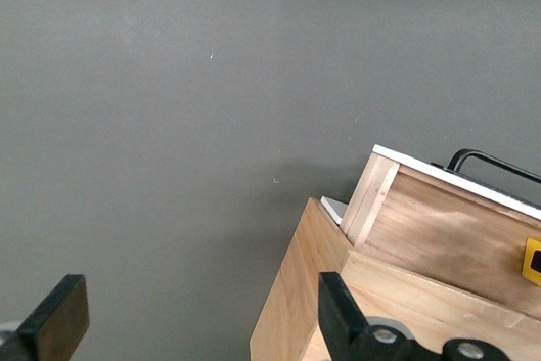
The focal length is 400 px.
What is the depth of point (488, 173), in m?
0.59
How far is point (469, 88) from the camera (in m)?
0.57
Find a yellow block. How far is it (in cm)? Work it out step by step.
Location: (538, 258)
Endpoints: (537, 238), (537, 284)
Span in the image = 284 - 238 = 46 px
Physical span: about 5.0 cm
Depth = focal length * physical span / span in the image = 400 * 5.0 / 46 = 43.5 cm
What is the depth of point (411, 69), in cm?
56.5
